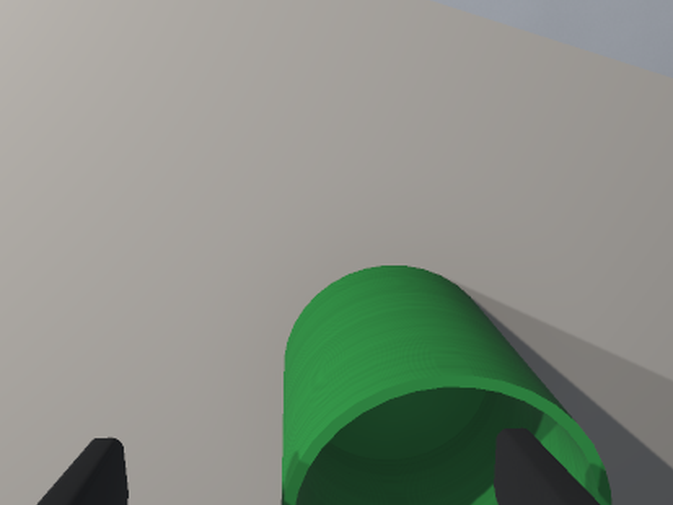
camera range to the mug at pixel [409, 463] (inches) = 10.4
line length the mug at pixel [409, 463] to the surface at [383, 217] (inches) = 3.9
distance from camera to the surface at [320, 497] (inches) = 8.6
